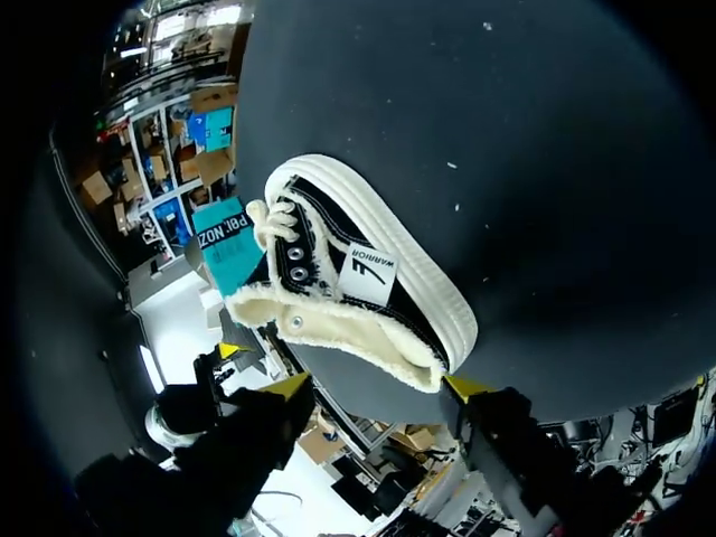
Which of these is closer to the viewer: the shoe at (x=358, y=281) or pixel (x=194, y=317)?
The shoe at (x=358, y=281) is in front.
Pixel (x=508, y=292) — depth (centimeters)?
Around 13.3 cm.
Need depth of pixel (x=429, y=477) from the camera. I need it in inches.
The depth is 76.8 in.
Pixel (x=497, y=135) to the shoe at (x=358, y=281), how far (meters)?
Best guess: 0.121 m.
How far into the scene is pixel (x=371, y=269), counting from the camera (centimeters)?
Somewhere near 15.3 cm.
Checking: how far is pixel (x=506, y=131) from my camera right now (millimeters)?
I'd estimate 88 mm.
